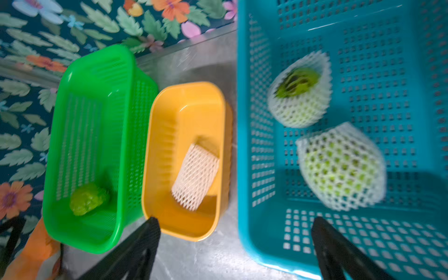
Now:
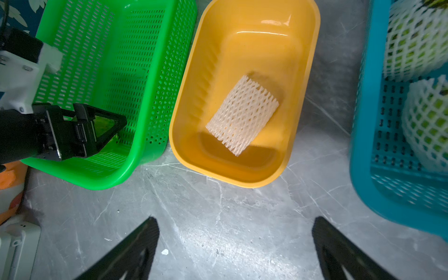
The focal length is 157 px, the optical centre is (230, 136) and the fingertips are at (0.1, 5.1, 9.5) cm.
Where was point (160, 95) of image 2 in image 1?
[135, 165]
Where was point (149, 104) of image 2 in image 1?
[124, 178]
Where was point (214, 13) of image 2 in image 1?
[160, 103]
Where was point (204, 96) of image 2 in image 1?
[169, 161]
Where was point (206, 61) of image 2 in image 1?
[163, 136]
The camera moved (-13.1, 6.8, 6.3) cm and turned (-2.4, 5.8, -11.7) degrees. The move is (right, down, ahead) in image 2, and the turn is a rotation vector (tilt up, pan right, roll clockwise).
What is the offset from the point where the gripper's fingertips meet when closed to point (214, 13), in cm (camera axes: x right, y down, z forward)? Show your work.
Match in image 1: (160, 103)
Lens distortion: small
Without the rotation = (160, 103) rotated by (2.4, -5.8, 11.7) degrees = (149, 78)
Parallax in x = 149 - 214 = -65 px
Pixels from centre = 149 - 230 = -81 px
Depth = (focal length × move right - pixels from centre × move ahead) / parallax = (157 × (-13.1) - (-81) × 6.3) / (-65) = (-2056.7 - (-510.3)) / (-65) = -1546.4 / (-65) = 23.8 cm
Right of the camera ≈ -2.6 cm
Down from the camera ≈ -17.4 cm
Offset = (right, down, depth) - fingertips = (-2.6, -17.4, 23.8) - (0.1, 5.1, 9.5) = (-2.7, -22.5, 14.3) cm
Between the fingers? no
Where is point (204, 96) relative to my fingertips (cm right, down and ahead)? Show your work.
Match in image 1: (169, 161)
Lens distortion: small
Without the rotation = (169, 161) rotated by (2.4, -5.8, 11.7) degrees = (147, 140)
Parallax in x = 147 - 204 = -57 px
Pixels from centre = 147 - 230 = -83 px
Depth = (focal length × move right - pixels from centre × move ahead) / parallax = (157 × (-13.1) - (-83) × 6.3) / (-57) = (-2056.7 - (-522.9)) / (-57) = -1533.8 / (-57) = 26.9 cm
Right of the camera ≈ -4.6 cm
Down from the camera ≈ -6.4 cm
Offset = (right, down, depth) - fingertips = (-4.6, -6.4, 26.9) - (0.1, 5.1, 9.5) = (-4.7, -11.5, 17.4) cm
Between the fingers? no
